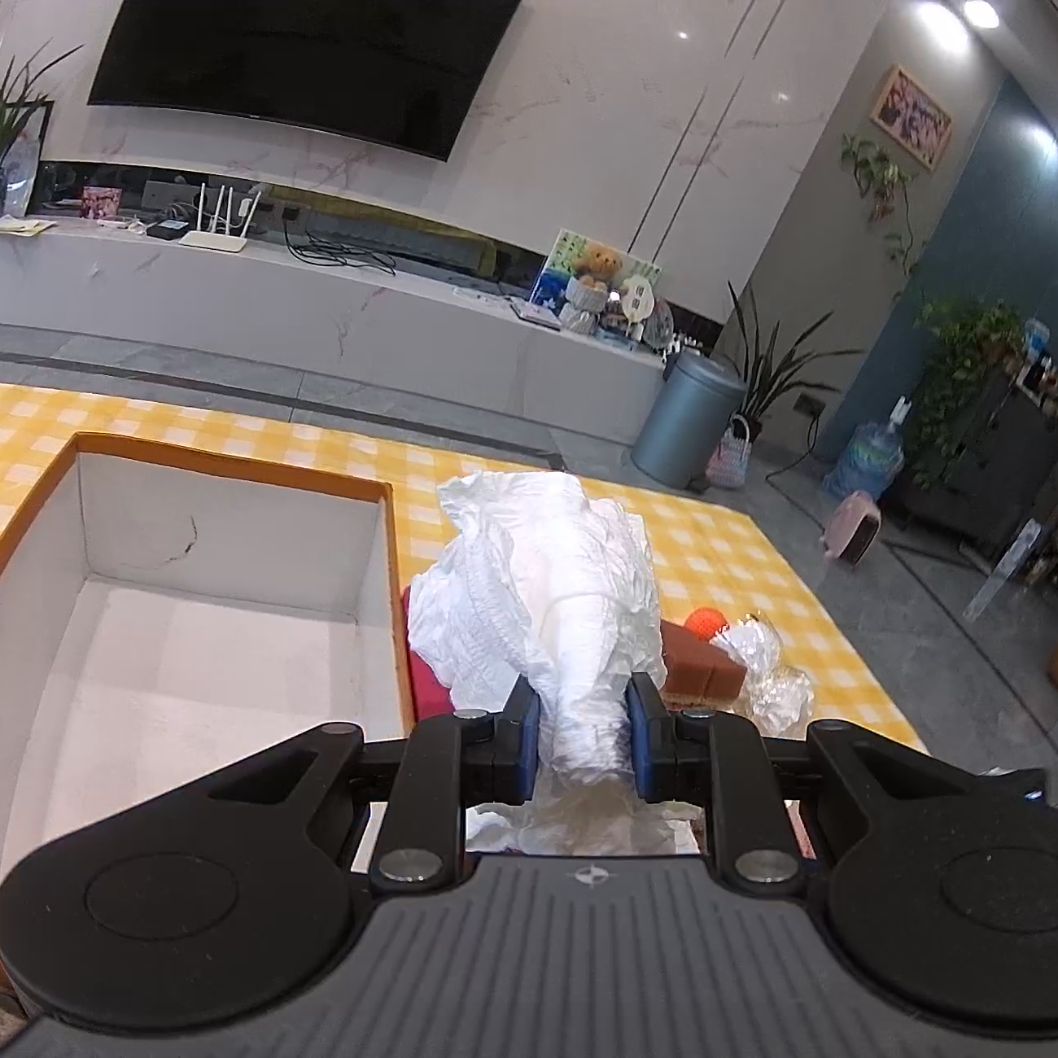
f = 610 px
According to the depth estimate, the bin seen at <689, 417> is 1864 mm from the camera.
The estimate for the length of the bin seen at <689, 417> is 427 mm.
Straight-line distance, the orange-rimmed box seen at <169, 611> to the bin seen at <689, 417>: 1708 mm.
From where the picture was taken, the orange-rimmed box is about 324 mm away.
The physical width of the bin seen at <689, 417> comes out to 240 mm.
